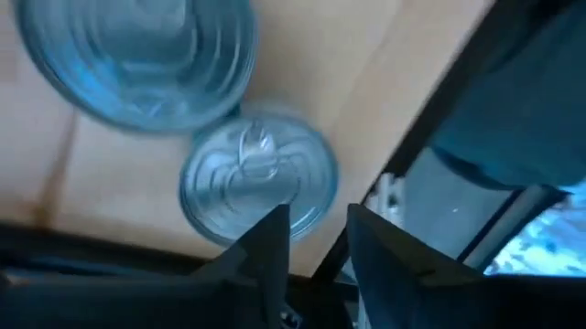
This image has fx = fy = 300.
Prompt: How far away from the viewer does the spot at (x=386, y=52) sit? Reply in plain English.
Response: The spot at (x=386, y=52) sits 17.0cm from the camera.

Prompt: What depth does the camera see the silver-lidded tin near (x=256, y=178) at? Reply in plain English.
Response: The camera sees the silver-lidded tin near (x=256, y=178) at a depth of 15.5cm.

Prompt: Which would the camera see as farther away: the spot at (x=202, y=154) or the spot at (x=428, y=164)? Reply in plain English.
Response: When the spot at (x=202, y=154) and the spot at (x=428, y=164) are compared by camera distance, the farther is the spot at (x=428, y=164).

